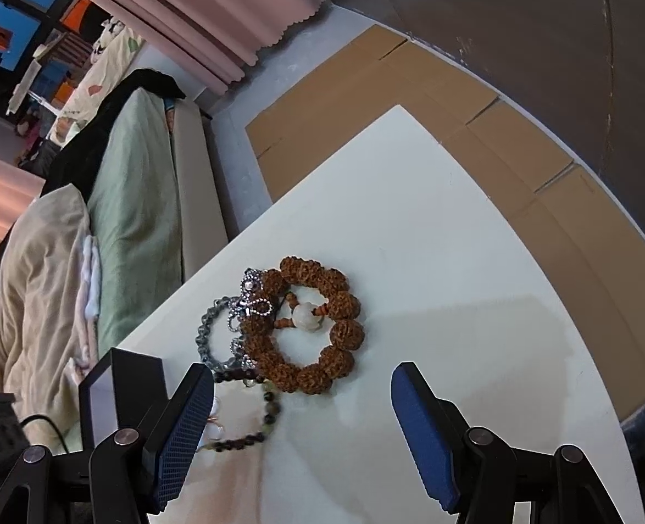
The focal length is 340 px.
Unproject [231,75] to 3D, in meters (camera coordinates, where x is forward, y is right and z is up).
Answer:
(1.338, -0.397, 0.858)

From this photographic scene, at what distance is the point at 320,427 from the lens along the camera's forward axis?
19.1 centimetres

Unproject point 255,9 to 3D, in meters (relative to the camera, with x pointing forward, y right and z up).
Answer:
(1.168, -0.269, 1.125)

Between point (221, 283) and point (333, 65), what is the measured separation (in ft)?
3.588

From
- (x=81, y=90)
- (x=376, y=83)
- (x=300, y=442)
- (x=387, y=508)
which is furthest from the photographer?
(x=81, y=90)

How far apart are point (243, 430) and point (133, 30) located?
4.956 ft

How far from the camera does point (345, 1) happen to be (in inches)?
44.63

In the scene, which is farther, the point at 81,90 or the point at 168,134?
the point at 81,90

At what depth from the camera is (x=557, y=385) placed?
0.405 feet

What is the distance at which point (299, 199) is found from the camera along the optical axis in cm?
26.8

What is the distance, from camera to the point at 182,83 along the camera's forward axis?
1.333 m

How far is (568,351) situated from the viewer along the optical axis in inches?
4.94

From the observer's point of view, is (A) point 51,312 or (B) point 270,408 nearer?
(B) point 270,408

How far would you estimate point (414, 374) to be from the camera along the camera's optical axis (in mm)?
101

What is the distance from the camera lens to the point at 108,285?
0.488m

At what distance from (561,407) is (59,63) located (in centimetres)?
262.7

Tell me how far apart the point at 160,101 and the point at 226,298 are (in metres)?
1.126

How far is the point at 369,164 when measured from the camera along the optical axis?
0.238m

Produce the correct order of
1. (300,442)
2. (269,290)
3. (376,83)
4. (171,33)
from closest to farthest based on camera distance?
1. (300,442)
2. (269,290)
3. (376,83)
4. (171,33)

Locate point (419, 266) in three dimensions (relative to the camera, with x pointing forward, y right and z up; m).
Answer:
(0.190, 0.056, -0.002)

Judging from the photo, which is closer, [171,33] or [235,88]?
[171,33]

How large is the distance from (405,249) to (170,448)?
16.7 centimetres

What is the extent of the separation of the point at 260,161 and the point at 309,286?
983mm
